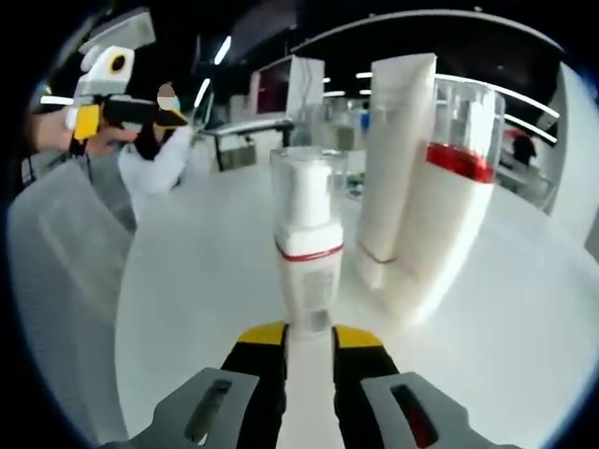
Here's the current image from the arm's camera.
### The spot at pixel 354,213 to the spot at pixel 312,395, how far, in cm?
~24.3 centimetres

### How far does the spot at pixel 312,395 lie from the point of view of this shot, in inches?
~3.6 inches

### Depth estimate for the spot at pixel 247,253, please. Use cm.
~20.9 centimetres

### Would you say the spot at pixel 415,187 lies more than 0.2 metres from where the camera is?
Nope

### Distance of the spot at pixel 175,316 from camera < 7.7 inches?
Yep

